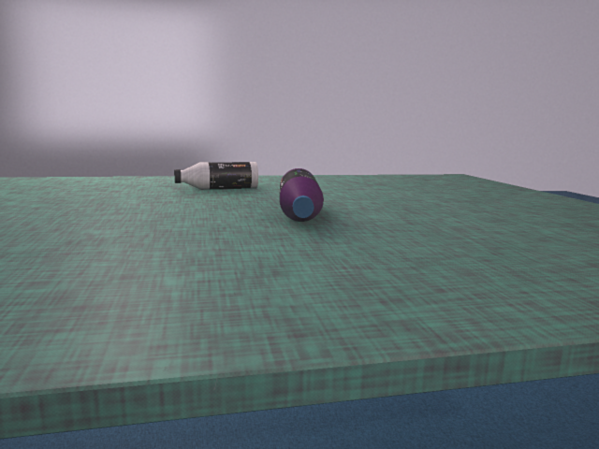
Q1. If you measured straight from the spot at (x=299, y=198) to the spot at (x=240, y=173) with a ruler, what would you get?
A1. 39.0 centimetres

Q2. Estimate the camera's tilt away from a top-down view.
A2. 77 degrees

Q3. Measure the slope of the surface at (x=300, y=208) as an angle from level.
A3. 90 degrees

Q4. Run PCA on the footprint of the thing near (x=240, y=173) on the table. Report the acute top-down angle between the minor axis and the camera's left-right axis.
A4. 73 degrees

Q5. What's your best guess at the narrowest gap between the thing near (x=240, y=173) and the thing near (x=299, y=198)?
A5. 18.5 centimetres

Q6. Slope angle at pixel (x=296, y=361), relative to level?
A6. 1 degree

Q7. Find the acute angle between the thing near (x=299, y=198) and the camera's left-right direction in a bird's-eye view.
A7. 88 degrees

